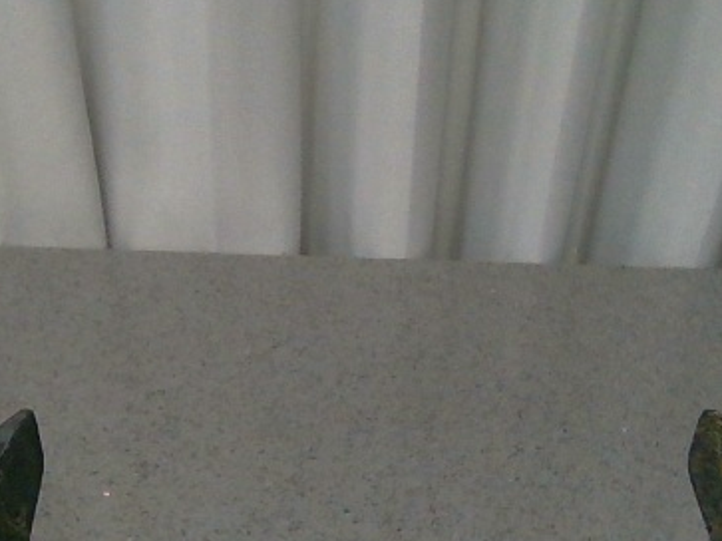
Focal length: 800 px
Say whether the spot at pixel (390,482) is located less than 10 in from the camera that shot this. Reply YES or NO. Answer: NO
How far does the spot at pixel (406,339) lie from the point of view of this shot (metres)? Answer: The spot at pixel (406,339) sits 0.603 m from the camera.
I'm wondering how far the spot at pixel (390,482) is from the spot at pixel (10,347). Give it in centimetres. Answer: Measured in 3D, the distance from the spot at pixel (10,347) to the spot at pixel (390,482) is 29.6 cm.
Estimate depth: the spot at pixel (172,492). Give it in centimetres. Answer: Looking through the camera, the spot at pixel (172,492) is about 46.2 cm away.
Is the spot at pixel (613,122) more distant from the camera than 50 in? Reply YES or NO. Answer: NO
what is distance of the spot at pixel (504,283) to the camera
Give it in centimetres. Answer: The camera is separated from the spot at pixel (504,283) by 67.8 cm.
